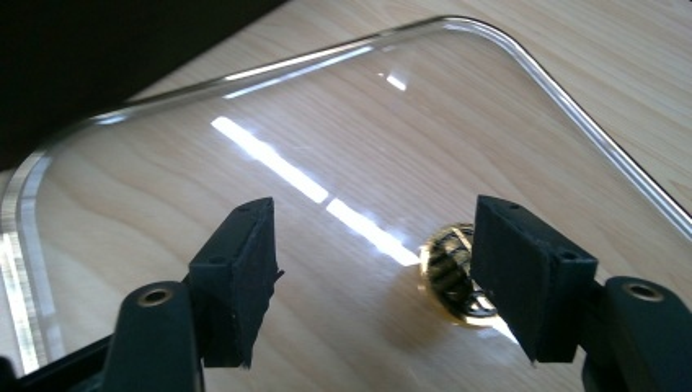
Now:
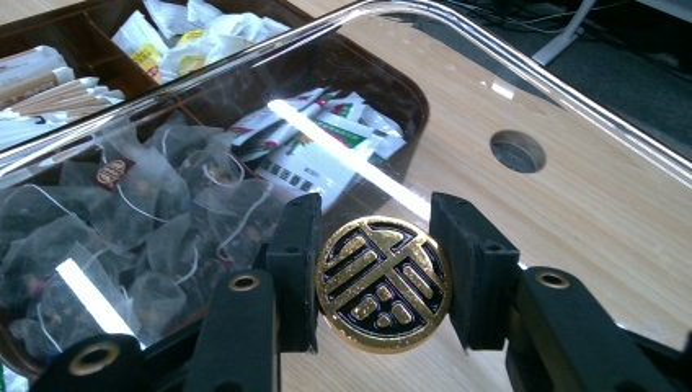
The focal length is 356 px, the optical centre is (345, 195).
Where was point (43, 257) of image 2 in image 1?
out of view
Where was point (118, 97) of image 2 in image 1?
out of view
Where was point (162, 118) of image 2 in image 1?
out of view
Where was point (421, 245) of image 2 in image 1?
moved
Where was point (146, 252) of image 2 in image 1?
out of view
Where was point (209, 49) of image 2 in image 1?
out of view
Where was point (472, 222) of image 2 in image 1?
on the gripper
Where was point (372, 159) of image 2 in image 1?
out of view
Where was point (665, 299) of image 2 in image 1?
[634, 89]
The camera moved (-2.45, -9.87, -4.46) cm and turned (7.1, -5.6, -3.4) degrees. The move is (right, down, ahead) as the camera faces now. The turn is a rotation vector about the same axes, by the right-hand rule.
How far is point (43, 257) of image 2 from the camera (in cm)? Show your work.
Match in image 1: out of view, so can't triangulate
Depth by eye ≈ 16.4 cm
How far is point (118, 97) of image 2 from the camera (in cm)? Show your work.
Match in image 1: out of view, so can't triangulate
Depth by eye ≈ 24.7 cm
